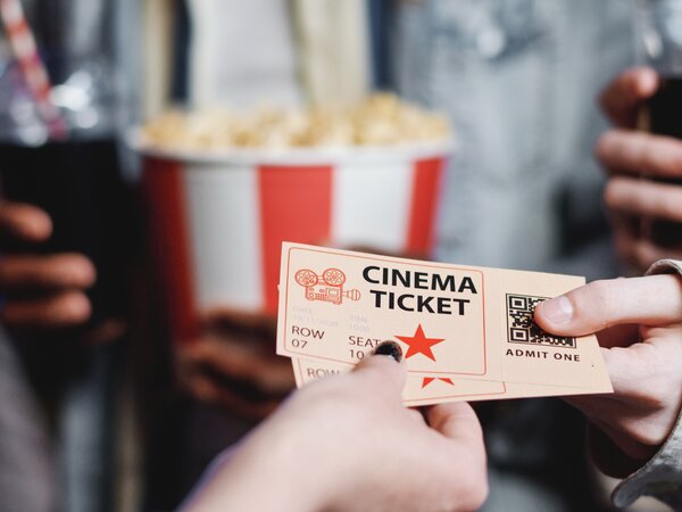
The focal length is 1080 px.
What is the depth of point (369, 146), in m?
0.72
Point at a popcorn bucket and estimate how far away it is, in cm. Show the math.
Position in the image: (276, 208)
Edge pixels: (156, 242), (440, 179)
Apparent size = sqrt((440 - 156)^2 + (242 - 179)^2) = 291 px
True size: about 19.4 cm
Distance = focal length * true size / apparent size = 1080 * 19.4 / 291 = 72.0 cm
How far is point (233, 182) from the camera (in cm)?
70.1
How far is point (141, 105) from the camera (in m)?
1.00
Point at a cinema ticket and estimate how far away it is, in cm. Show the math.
Position in the image: (430, 325)
Edge pixels: (280, 296), (603, 362)
Apparent size = sqrt((603 - 280)^2 + (362 - 296)^2) = 330 px
True size: about 14.5 cm
Distance = focal length * true size / apparent size = 1080 * 14.5 / 330 = 47.5 cm
